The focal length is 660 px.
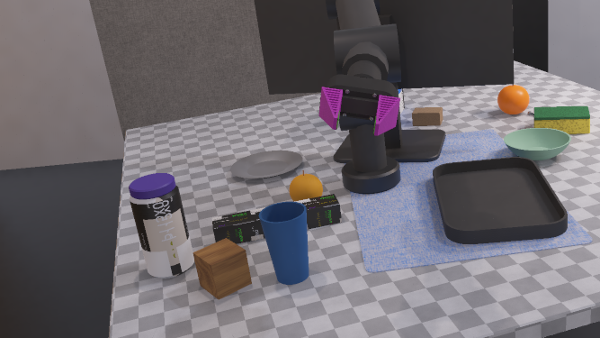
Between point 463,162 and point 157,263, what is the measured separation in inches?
22.62

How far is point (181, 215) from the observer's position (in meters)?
0.99

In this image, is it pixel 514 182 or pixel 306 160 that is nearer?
pixel 514 182

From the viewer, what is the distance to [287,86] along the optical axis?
1402 millimetres

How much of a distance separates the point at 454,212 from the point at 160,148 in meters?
0.81

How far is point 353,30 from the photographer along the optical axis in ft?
3.06

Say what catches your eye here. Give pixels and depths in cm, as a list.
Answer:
- jar (161, 224): 97.3 cm
- tray (497, 201): 107.9 cm
- plate (266, 164): 139.0 cm
- sponge (563, 119): 131.3 cm

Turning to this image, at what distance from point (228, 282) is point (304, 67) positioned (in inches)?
23.02

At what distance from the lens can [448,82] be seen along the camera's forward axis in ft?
4.23

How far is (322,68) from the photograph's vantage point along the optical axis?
1.36m

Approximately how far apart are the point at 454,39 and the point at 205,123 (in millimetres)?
750

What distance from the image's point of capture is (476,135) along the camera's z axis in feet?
4.54

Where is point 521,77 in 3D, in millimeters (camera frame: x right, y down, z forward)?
(598, -245, 1744)

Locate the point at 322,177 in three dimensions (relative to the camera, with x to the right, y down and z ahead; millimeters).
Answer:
(44, 16, 1294)

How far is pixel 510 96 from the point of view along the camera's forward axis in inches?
56.89

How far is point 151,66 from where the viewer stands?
1747 mm

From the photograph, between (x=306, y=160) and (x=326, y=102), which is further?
(x=306, y=160)
